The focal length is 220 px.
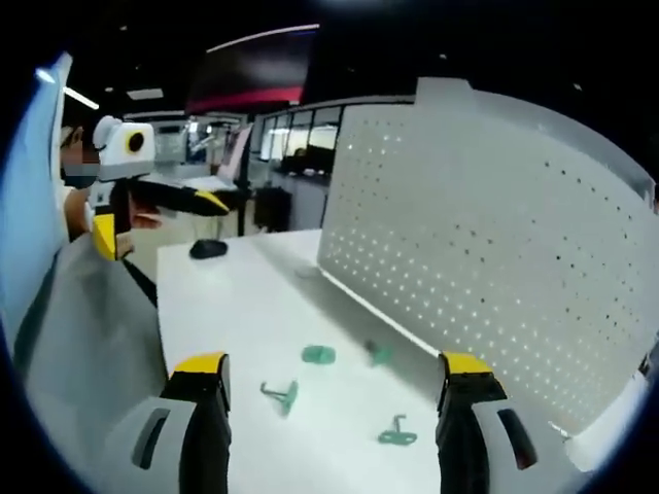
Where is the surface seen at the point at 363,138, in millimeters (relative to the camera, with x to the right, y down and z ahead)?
(56, -213, 357)

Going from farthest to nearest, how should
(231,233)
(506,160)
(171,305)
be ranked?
(231,233)
(171,305)
(506,160)

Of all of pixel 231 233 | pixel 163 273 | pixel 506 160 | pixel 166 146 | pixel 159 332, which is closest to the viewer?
pixel 506 160

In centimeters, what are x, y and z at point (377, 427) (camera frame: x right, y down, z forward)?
(5.1, 20.1, 19.1)

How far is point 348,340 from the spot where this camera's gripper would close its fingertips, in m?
0.21

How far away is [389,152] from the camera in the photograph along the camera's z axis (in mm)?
325

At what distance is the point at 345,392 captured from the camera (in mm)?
236

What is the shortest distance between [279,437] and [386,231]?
0.34m

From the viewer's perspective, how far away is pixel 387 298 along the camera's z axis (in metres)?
0.38

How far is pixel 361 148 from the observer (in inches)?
14.36

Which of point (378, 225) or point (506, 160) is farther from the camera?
point (378, 225)

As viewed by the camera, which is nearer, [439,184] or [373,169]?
[439,184]

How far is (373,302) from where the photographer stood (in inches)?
15.89

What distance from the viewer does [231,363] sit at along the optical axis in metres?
0.24

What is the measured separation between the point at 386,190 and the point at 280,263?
299mm

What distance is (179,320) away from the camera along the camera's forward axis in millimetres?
272

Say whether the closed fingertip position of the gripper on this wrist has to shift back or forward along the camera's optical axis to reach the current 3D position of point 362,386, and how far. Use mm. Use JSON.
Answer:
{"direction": "forward", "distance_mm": 121}

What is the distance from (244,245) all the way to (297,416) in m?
0.47

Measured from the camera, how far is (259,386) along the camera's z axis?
0.719 ft

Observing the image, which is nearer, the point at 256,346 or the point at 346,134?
the point at 256,346

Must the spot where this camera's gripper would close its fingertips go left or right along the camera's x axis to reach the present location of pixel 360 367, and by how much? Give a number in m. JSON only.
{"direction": "right", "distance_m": 0.028}

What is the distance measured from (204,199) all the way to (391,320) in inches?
14.16

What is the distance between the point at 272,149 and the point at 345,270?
5.27m

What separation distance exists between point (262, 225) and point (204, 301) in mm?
2546

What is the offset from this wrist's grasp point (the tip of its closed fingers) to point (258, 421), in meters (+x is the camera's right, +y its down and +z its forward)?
(-0.092, 0.125, 0.048)

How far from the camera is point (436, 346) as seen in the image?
312 millimetres

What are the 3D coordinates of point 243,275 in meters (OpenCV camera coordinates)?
(-0.189, 0.043, 0.431)
